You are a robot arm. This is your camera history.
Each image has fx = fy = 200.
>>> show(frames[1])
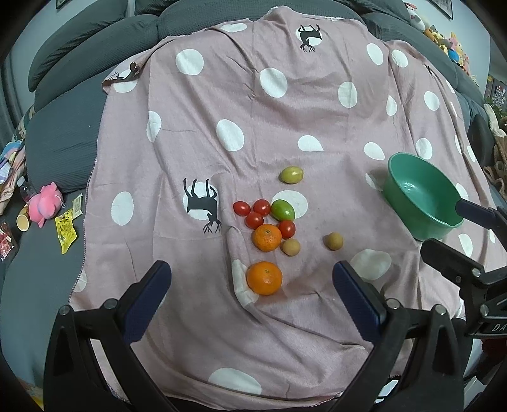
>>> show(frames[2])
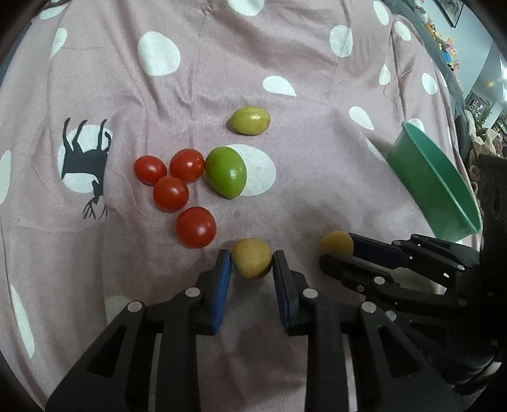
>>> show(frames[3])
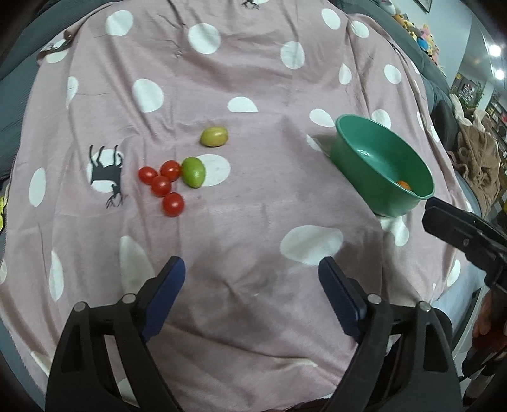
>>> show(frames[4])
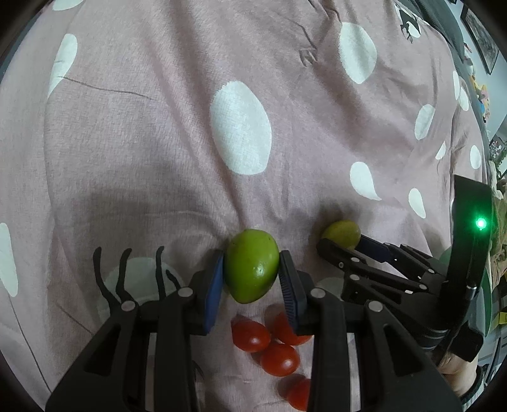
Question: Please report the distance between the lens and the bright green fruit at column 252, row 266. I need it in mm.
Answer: About 102 mm.

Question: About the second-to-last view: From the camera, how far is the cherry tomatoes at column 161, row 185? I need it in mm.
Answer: Estimated at 228 mm.

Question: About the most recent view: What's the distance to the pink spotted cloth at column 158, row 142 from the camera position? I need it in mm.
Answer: The pink spotted cloth at column 158, row 142 sits about 107 mm away.

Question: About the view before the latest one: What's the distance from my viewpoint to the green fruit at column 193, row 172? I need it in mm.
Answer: Approximately 241 mm.

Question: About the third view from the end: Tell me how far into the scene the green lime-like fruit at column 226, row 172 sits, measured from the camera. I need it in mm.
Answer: It's 150 mm away.

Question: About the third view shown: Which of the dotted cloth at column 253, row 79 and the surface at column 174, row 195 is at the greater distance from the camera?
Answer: I think the dotted cloth at column 253, row 79.

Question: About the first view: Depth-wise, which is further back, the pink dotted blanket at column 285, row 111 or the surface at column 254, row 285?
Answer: Probably the pink dotted blanket at column 285, row 111.

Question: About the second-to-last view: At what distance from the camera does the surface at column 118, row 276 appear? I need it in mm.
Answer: Depth: 162 mm.

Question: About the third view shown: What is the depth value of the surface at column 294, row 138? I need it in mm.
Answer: Approximately 314 mm.

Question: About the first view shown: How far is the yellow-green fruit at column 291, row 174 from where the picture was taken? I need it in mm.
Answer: 377 mm.

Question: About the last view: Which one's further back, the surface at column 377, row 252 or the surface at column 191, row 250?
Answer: Looks like the surface at column 377, row 252.

